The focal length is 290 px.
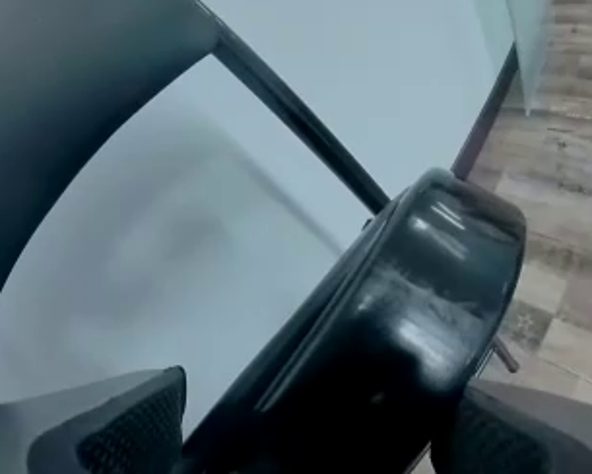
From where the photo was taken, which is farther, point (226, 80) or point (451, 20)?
point (451, 20)

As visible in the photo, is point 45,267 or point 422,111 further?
point 422,111

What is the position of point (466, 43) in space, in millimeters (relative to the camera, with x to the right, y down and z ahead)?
(498, -571, 693)

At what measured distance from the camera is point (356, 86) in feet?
1.65

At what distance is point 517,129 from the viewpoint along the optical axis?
84.2 cm

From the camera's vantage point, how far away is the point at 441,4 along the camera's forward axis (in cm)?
58.1

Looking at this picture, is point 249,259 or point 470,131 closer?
point 249,259

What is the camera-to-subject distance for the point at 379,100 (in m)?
0.55

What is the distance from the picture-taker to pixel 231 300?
465mm

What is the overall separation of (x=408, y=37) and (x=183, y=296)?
67.9cm

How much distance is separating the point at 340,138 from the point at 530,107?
0.89 m

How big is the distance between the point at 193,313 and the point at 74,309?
0.17 m

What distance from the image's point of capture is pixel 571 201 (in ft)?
2.05

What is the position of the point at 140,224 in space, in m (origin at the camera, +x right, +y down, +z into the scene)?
(-0.198, -0.016, 0.351)

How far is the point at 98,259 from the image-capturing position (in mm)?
330

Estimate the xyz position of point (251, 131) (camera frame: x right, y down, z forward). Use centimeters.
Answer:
(-6.5, -15.3, 40.8)

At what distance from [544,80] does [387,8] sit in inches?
34.87

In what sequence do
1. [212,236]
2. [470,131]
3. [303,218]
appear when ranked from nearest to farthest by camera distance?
[212,236], [303,218], [470,131]

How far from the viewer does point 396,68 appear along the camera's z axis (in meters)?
0.55

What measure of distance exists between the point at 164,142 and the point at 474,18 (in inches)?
37.77

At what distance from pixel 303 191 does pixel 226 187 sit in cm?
14.2

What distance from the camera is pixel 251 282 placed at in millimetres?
480

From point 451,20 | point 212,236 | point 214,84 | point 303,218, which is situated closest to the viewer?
point 214,84
